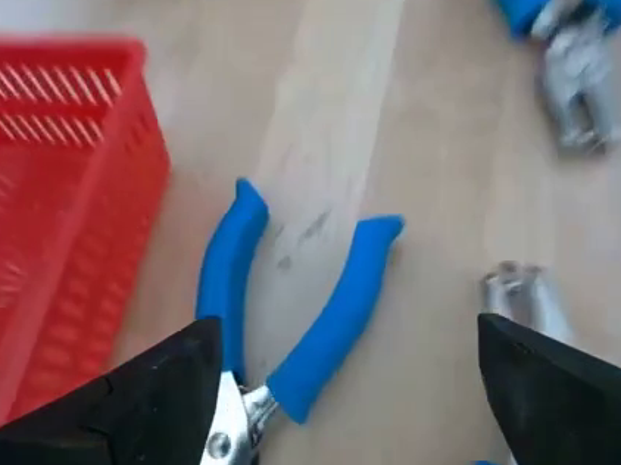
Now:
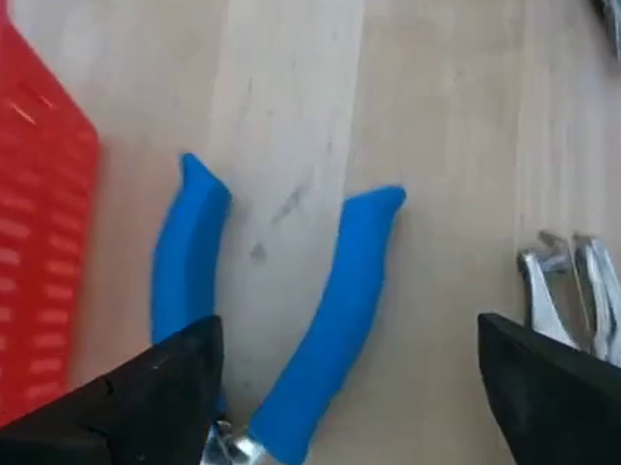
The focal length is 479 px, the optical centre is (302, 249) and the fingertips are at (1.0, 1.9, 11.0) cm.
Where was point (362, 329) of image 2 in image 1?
[361, 322]
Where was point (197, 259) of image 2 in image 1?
[240, 257]
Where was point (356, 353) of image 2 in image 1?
[355, 339]
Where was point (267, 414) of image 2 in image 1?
[279, 379]
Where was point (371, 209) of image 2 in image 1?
[377, 231]
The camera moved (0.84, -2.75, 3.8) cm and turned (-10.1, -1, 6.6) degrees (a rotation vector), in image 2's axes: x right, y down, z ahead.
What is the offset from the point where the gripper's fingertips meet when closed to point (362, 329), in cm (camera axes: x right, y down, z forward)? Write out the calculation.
Same point in image 1: (361, 322)
Lens distortion: small
Corrected for the turn = (361, 322) rotated by (10.1, 1, -6.6) degrees = (372, 230)
Disparity in y = 230 - 329 = -99 px
Pixels from centre = 230 - 249 = -19 px
Depth = (focal length * move down - pixels from centre * move ahead) / disparity = (479 * (-2.75) - (-19) * 3.8) / (-99) = (-1317.25 - (-72.2)) / (-99) = -1245.05 / (-99) = 12.6 cm
Right of the camera = (x - centre x) * depth / focal length = (362 - 302) * 12.6 / 479 = 1.6 cm
Down from the camera = (y - centre y) * depth / focal length = (329 - 249) * 12.6 / 479 = 2.1 cm
From the fingertips = (right, down, depth) - fingertips = (1.6, 2.1, 12.6) - (1.0, 1.9, 11.0) = (0.6, 0.2, 1.6) cm
Between the fingers? maybe
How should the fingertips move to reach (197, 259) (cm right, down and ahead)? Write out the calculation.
Same point in image 1: (240, 257)
Lens distortion: small
Corrected for the turn = (240, 257) rotated by (10.1, 1, -6.6) degrees = (244, 179)
Disparity in y = 179 - 259 = -80 px
Pixels from centre = 179 - 249 = -70 px
Depth = (focal length * move down - pixels from centre * move ahead) / disparity = (479 * (-2.75) - (-70) * 3.8) / (-80) = (-1317.25 - (-266)) / (-80) = -1051.25 / (-80) = 13.1 cm
Right of the camera = (x - centre x) * depth / focal length = (197 - 302) * 13.1 / 479 = -2.9 cm
Down from the camera = (y - centre y) * depth / focal length = (259 - 249) * 13.1 / 479 = 0.3 cm
From the fingertips = (right, down, depth) - fingertips = (-2.9, 0.3, 13.1) - (1.0, 1.9, 11.0) = (-3.9, -1.6, 2.1) cm
Between the fingers? no
